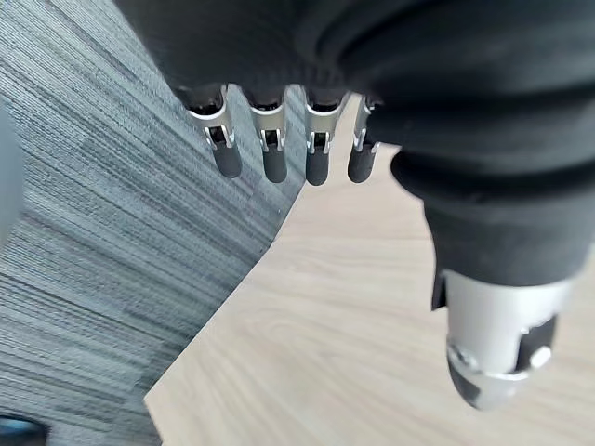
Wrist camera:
(1) How far is point (138, 71) from where the picture was taken?
Solution: Around 0.543 metres.
(2) What's the camera depth reading for point (17, 198)?
Solution: Around 0.435 metres.
(3) Estimate the distance that separates point (548, 318) and point (226, 268).
Solution: Around 0.644 metres.
(4) Calculate the distance from point (229, 352) to point (522, 295).
Solution: Around 0.570 metres.
(5) Which is the more faraway one, point (522, 295) or point (208, 129)?
Solution: Point (208, 129).
